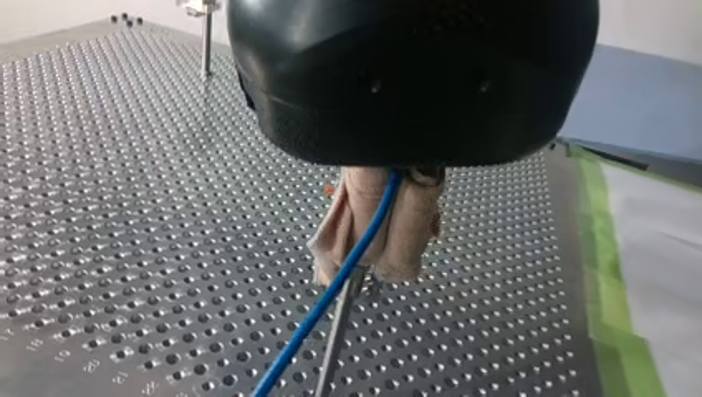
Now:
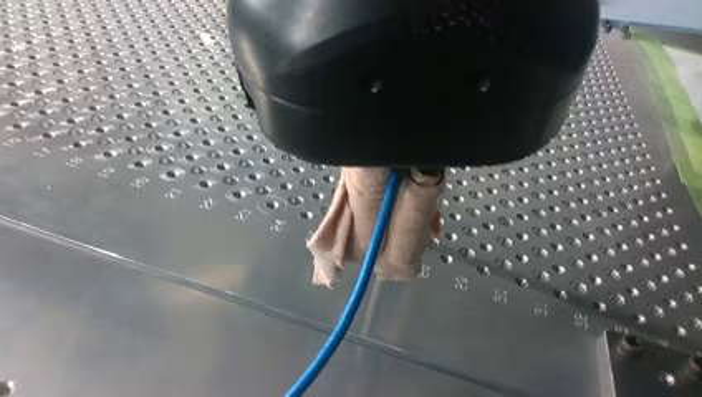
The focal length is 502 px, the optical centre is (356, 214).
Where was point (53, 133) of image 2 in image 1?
[19, 310]
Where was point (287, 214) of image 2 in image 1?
out of view
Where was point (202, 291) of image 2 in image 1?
out of view
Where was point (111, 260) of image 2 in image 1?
out of view
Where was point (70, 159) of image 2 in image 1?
[31, 342]
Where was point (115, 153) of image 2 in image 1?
[73, 331]
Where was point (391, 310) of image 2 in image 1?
out of view
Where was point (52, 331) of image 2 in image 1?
out of view
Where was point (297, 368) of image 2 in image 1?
out of view
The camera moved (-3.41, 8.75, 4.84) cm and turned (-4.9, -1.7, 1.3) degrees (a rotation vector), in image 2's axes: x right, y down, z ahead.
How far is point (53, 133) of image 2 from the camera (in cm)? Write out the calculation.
Same point in image 1: (19, 310)
Lens distortion: small
With the camera's turn undone = (19, 310) rotated by (4.9, 1.7, -1.3) degrees = (46, 272)
Shift in y = 272 − 133 = 139 px
Pixels from centre = 272 − 214 = 58 px
Depth = (focal length × move down − pixels from centre × move ahead) ÷ shift = (502 × 8.75 − 58 × 4.84) ÷ 139 = (4392.5 − 280.72) ÷ 139 = 4111.78 ÷ 139 = 29.6 cm
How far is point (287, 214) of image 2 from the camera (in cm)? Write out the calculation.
Same point in image 1: out of view, so can't triangulate
Depth ≈ 27.5 cm
